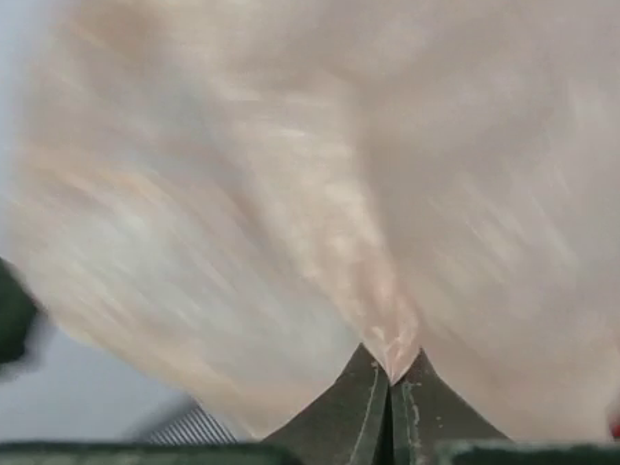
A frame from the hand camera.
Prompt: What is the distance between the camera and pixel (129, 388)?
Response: About 940 millimeters.

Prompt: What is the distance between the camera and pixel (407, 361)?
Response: About 112 millimeters.

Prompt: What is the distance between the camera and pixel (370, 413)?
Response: About 87 millimeters.

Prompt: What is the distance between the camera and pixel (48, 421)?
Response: About 862 millimeters.

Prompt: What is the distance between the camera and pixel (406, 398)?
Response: About 93 millimeters.

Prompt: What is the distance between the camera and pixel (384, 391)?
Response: About 98 millimeters.

